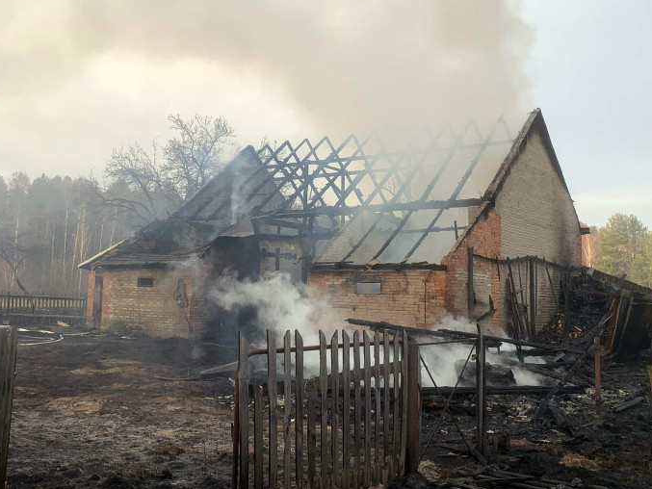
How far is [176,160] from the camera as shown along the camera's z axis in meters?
35.7

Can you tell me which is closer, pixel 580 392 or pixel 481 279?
pixel 580 392

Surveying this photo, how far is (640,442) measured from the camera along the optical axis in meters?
8.98

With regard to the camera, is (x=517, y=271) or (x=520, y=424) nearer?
(x=520, y=424)

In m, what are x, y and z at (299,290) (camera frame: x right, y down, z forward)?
(-0.89, 1.53, 19.72)

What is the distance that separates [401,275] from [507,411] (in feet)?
18.0

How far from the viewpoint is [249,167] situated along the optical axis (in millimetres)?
26282

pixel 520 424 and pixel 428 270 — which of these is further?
pixel 428 270

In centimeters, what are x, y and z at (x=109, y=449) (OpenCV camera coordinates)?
(-289, 271, 785)

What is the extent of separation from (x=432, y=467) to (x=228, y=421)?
12.9 ft

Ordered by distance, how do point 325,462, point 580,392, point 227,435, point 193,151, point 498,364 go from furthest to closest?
point 193,151, point 498,364, point 580,392, point 227,435, point 325,462

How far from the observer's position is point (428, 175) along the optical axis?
67.6 feet

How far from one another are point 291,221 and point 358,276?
596cm

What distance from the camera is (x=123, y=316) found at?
2238 cm

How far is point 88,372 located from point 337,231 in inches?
352

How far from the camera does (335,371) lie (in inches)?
225

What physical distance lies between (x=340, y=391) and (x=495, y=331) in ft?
36.1

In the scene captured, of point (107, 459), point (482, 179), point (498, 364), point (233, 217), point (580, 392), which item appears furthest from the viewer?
point (233, 217)

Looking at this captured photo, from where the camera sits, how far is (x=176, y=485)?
6321 millimetres

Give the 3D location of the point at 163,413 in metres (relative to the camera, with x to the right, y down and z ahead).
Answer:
(-2.84, 2.92, 10.25)

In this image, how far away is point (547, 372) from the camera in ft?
45.2

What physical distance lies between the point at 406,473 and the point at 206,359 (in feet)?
38.2

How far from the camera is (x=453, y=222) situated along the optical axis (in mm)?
19258
